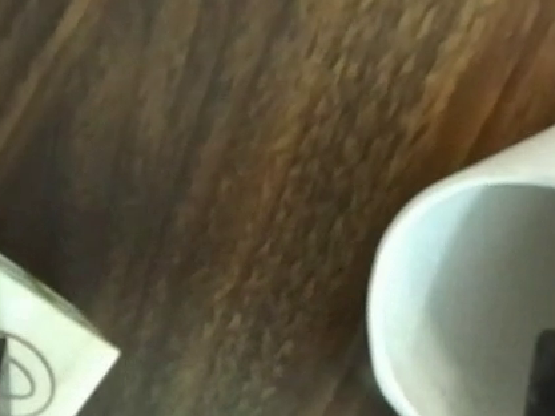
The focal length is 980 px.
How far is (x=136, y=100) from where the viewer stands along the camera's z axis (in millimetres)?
192

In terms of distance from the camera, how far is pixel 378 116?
218mm

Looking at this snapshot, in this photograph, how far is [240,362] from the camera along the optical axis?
0.213 metres

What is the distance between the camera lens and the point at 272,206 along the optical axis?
0.688ft

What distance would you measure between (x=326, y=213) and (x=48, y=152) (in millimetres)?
63

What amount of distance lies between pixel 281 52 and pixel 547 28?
6.5 centimetres

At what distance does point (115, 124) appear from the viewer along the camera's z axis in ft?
0.624

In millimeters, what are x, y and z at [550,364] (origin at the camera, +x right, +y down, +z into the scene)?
(42, 25, 164)

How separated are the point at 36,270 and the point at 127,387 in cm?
3.3

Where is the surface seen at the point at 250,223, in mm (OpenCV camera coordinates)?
(-6, 3, 208)

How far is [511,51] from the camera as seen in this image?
0.230 meters

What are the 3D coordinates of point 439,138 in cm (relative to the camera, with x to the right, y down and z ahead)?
(3.4, -1.5, 22.6)

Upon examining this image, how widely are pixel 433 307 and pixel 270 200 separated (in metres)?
0.043

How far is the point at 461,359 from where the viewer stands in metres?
0.223

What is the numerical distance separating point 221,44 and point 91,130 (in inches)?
1.25

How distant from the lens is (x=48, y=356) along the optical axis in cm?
16.1

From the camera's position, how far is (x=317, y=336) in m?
0.220
